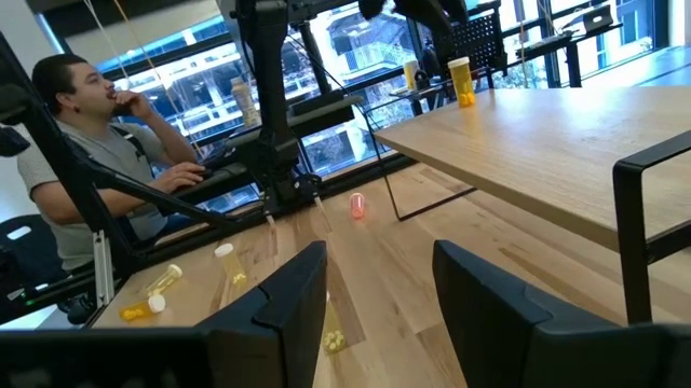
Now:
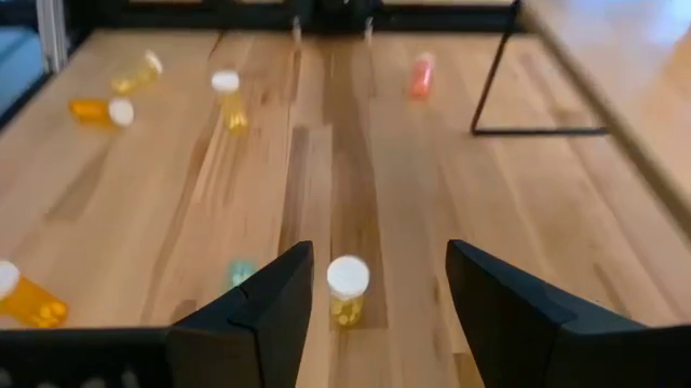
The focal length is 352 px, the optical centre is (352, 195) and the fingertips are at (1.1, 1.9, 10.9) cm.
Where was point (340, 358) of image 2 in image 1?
[336, 372]
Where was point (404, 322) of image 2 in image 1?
[376, 332]
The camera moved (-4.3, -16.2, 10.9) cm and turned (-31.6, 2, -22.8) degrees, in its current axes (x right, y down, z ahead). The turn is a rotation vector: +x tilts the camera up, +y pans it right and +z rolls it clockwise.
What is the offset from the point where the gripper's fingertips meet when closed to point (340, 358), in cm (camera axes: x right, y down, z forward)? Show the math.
In image 1: (336, 372)
Lens distortion: small
Without the rotation = (336, 372) rotated by (31.6, -2, 22.8) degrees = (301, 150)
Disparity in y = 150 - 358 = -208 px
Pixels from centre = 150 - 195 = -45 px
Depth = (focal length × move down - pixels from centre × move ahead) / disparity = (352 × (-16.2) - (-45) × 10.9) / (-208) = (-5702.4 - (-490.5)) / (-208) = -5211.9 / (-208) = 25.1 cm
Right of the camera = (x - centre x) × depth / focal length = (340 - 352) × 25.1 / 352 = -0.9 cm
Down from the camera = (y - centre y) × depth / focal length = (358 - 195) × 25.1 / 352 = 11.6 cm
From the fingertips = (right, down, depth) - fingertips = (-0.9, 11.6, 25.1) - (1.1, 1.9, 10.9) = (-2.0, 9.7, 14.2) cm
Would closing now pinch that exact spot? no
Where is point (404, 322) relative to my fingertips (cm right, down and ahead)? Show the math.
In image 1: (376, 332)
Lens distortion: small
Without the rotation = (376, 332) rotated by (31.6, -2, 22.8) degrees = (348, 132)
Disparity in y = 132 - 322 = -190 px
Pixels from centre = 132 - 195 = -63 px
Depth = (focal length × move down - pixels from centre × move ahead) / disparity = (352 × (-16.2) - (-63) × 10.9) / (-190) = (-5702.4 - (-686.7)) / (-190) = -5015.7 / (-190) = 26.4 cm
Right of the camera = (x - centre x) × depth / focal length = (404 - 352) × 26.4 / 352 = 3.9 cm
Down from the camera = (y - centre y) × depth / focal length = (322 - 195) × 26.4 / 352 = 9.5 cm
From the fingertips = (right, down, depth) - fingertips = (3.9, 9.5, 26.4) - (1.1, 1.9, 10.9) = (2.8, 7.6, 15.5) cm
Would closing now pinch that exact spot? no
